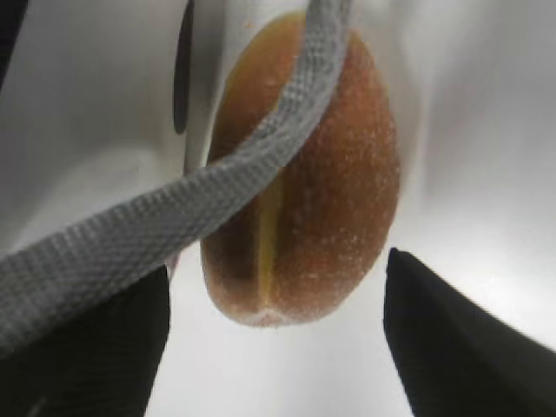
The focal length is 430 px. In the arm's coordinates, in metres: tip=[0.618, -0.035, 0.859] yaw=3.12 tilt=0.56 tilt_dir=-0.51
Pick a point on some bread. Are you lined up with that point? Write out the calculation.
Bread: pixel (330, 174)
Where the gripper would land: (302, 262)
Gap right in the image ≈ 0.006 m
Gap up in the image ≈ 0.028 m
Image right, in the arm's axes = (cos(yaw), sin(yaw)) = (cos(3.12), sin(3.12)) = (-1.000, 0.022)
Image up, in the arm's axes = (-sin(yaw), cos(yaw)) = (-0.022, -1.000)
Move = gap right * image right + gap up * image up = 0.006 * (-1.000, 0.022) + 0.028 * (-0.022, -1.000) = (-0.007, -0.028) m
Target = tip + move = (0.618, -0.035) + (-0.007, -0.028) = (0.611, -0.063) m
Distance to move = sqrt((-0.007)^2 + (-0.028)^2) = 0.029 m
Lined up (within 0.02 m)? 0.029 >= 0.02, so no
